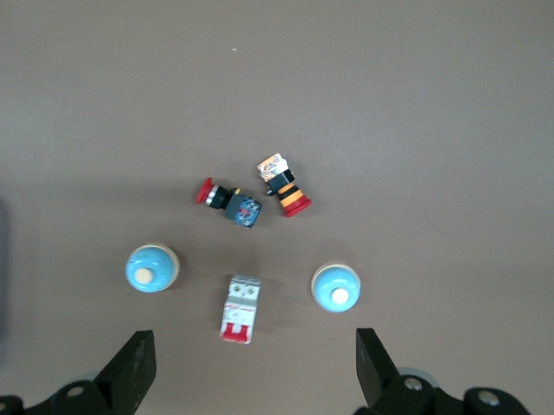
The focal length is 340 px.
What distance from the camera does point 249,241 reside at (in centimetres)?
45.6

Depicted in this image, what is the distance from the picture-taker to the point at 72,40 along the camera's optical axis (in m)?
0.425

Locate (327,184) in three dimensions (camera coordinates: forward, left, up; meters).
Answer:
(0.446, -0.066, 0.030)

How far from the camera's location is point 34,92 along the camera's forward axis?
0.432 metres

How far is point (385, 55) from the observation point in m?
0.426

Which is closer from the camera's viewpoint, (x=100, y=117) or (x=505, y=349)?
(x=100, y=117)

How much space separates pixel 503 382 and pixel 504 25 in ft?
1.575

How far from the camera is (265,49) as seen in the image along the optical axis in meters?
0.425

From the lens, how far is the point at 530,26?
1.381ft

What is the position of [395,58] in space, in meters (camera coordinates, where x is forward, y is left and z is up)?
(0.426, -0.148, 0.186)

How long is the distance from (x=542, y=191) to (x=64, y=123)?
0.628 metres

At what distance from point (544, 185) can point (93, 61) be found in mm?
603

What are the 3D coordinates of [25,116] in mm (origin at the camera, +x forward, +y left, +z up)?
(436, 323, 117)

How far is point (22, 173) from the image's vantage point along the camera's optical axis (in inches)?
17.49

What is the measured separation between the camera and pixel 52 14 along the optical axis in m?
0.421

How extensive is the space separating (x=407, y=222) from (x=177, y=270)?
1.023ft

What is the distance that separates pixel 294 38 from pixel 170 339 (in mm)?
432

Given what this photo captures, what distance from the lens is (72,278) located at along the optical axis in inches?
18.17

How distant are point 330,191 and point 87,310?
37.0cm

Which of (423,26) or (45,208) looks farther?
(45,208)
